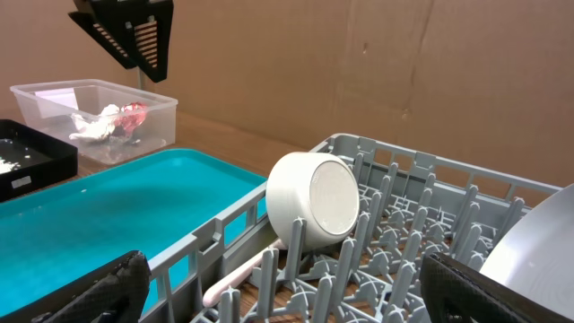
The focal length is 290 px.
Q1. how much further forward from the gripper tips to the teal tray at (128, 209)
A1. 28.0 cm

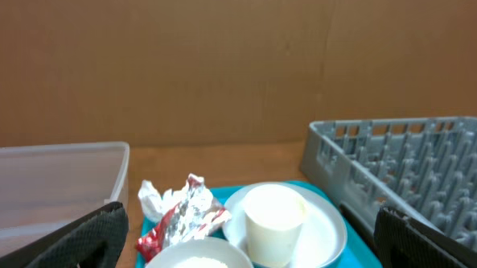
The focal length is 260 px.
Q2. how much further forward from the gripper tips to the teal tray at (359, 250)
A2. 18.0 cm

